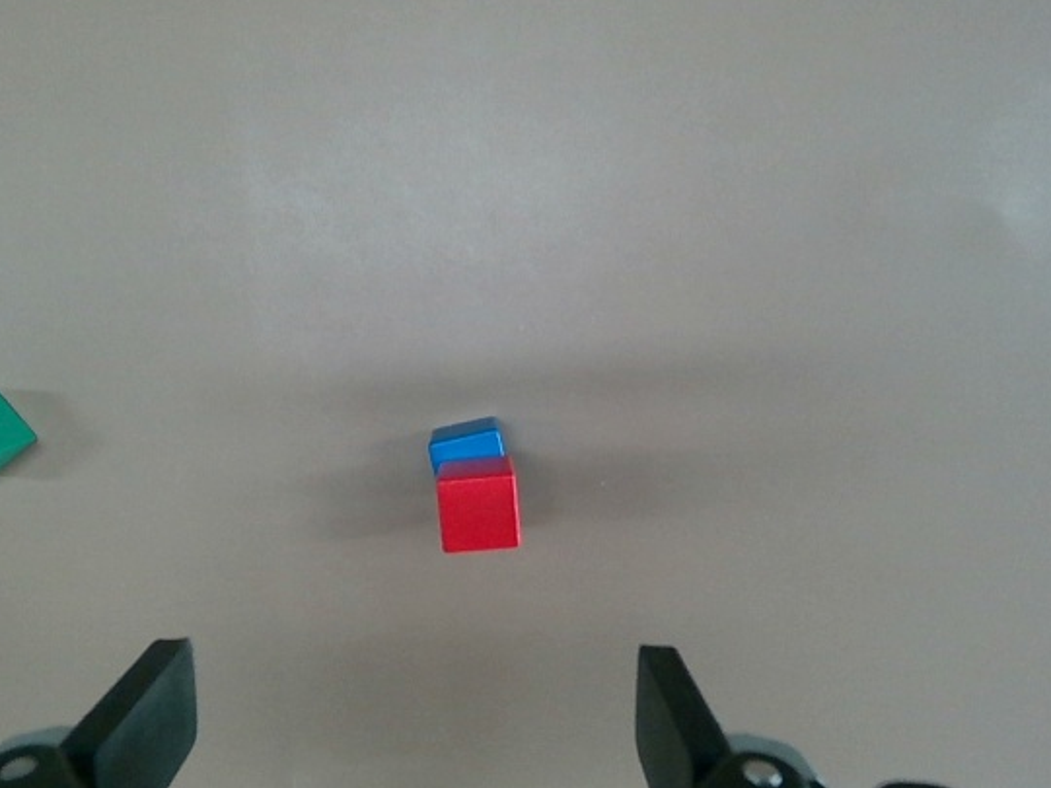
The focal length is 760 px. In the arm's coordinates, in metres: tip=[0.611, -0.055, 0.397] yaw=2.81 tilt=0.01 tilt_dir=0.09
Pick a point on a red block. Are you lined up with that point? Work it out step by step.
Red block: pixel (475, 506)
Spot straight below the gripper: (458, 402)
Offset right in the image ≈ 0.013 m
Offset up in the image ≈ -0.052 m
Image right, in the arm's axes = (cos(yaw), sin(yaw)) = (cos(2.81), sin(2.81)) = (-0.946, 0.326)
Image up, in the arm's axes = (-sin(yaw), cos(yaw)) = (-0.326, -0.946)
Move = offset right * image right + offset up * image up = 0.013 * (-0.946, 0.326) + (-0.052) * (-0.326, -0.946) = (0.005, 0.053) m
New position = tip + move = (0.611, -0.055) + (0.005, 0.053) = (0.616, -0.002) m
Length of the move = sqrt(0.005^2 + 0.053^2) = 0.053 m
Lined up (within 0.02 m)? 0.053 >= 0.02, so no
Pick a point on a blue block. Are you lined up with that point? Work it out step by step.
Blue block: pixel (468, 444)
Spot straight below the gripper: (458, 402)
Offset right in the image ≈ 0.008 m
Offset up in the image ≈ -0.023 m
Image right, in the arm's axes = (cos(yaw), sin(yaw)) = (cos(2.81), sin(2.81)) = (-0.946, 0.326)
Image up, in the arm's axes = (-sin(yaw), cos(yaw)) = (-0.326, -0.946)
Move = offset right * image right + offset up * image up = 0.008 * (-0.946, 0.326) + (-0.023) * (-0.326, -0.946) = (0.000, 0.024) m
New position = tip + move = (0.611, -0.055) + (0.000, 0.024) = (0.611, -0.031) m
Length of the move = sqrt(0.000^2 + 0.024^2) = 0.024 m
Lined up (within 0.02 m)? 0.024 >= 0.02, so no
